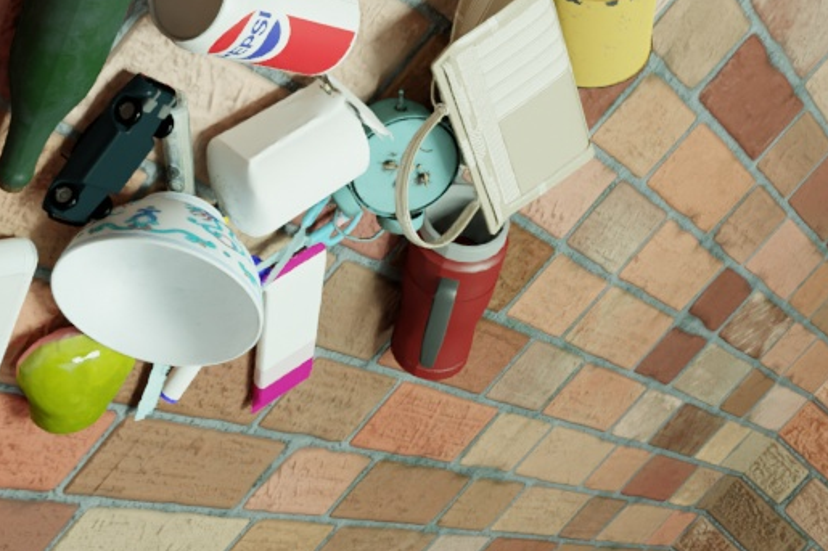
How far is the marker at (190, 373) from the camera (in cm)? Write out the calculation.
Opposite edges: (263, 266), (164, 402)
Real span across the line of sight ~ 13.5 cm
Span in pixels = sqrt((263 - 164)**2 + (402 - 266)**2) = 168 px
Focal length ~ 1480 px
Depth = focal length * real span / span in pixels = 1480 * 13.5 / 168 = 118.9 cm
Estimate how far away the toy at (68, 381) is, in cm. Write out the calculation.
Opposite edges: (97, 341), (37, 426)
Real span across the line of sight ~ 7.5 cm
Span in pixels = sqrt((97 - 37)**2 + (426 - 341)**2) = 104 px
Depth = focal length * real span / span in pixels = 1480 * 7.5 / 104 = 106.7 cm
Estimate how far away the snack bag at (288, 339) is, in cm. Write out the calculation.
Opposite edges: (301, 249), (278, 397)
Real span across the line of sight ~ 12.8 cm
Span in pixels = sqrt((301 - 278)**2 + (397 - 249)**2) = 150 px
Depth = focal length * real span / span in pixels = 1480 * 12.8 / 150 = 126.3 cm
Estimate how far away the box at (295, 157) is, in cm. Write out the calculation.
Opposite edges: (216, 201), (368, 107)
Real span across the line of sight ~ 12.6 cm
Span in pixels = sqrt((368 - 216)**2 + (201 - 107)**2) = 179 px
Depth = focal length * real span / span in pixels = 1480 * 12.6 / 179 = 104.2 cm
